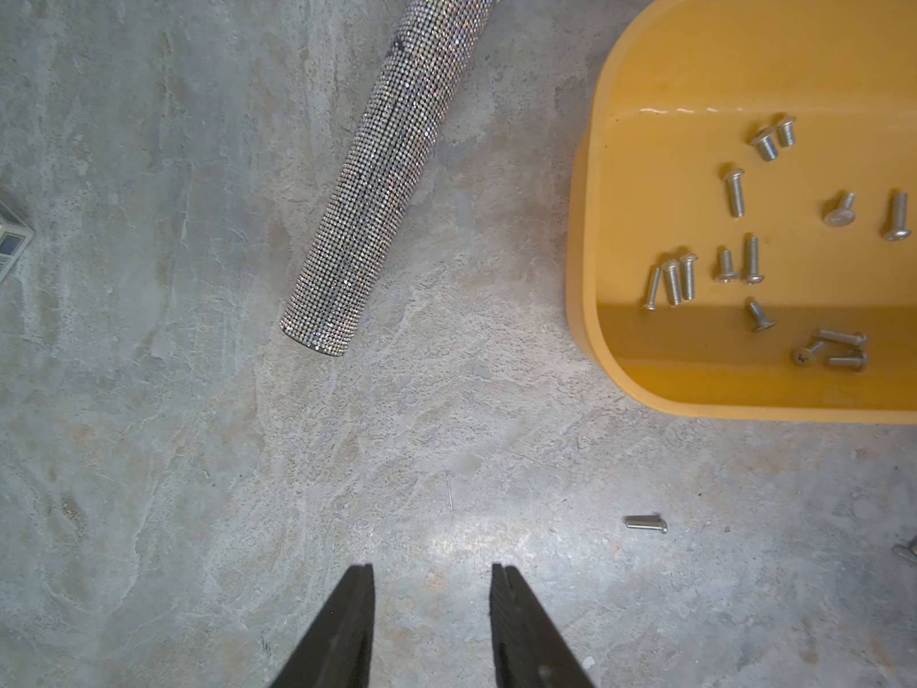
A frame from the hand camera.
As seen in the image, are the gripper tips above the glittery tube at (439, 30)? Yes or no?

No.

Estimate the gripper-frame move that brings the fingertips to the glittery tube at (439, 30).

Using the gripper's own axes, the move from the fingertips to the glittery tube at (439, 30) is 0.1 centimeters right, 13.4 centimeters up and 16.1 centimeters forward.

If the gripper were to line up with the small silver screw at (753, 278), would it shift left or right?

Aligning the TCP with the small silver screw at (753, 278) requires a shift to the right.

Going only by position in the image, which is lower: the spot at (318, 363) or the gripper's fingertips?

The gripper's fingertips are lower in the image.

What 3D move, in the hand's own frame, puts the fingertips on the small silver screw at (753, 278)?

Measured from the fingertips in the gripper's frame, the small silver screw at (753, 278) lies 17.3 centimeters right, 2.9 centimeters up and 14.3 centimeters forward.

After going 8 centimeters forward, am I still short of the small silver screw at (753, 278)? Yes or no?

yes

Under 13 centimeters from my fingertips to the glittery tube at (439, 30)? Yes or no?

no

